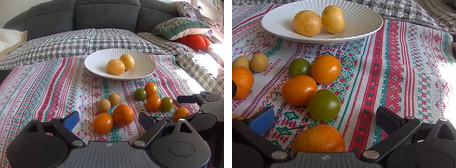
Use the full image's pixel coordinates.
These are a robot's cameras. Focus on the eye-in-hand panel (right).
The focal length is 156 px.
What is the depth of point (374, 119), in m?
0.142
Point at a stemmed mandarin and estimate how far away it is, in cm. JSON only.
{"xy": [318, 138], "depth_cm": 9.6}
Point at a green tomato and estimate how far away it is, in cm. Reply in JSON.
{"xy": [324, 104], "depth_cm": 13.4}
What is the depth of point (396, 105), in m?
0.154
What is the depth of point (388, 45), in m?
0.246
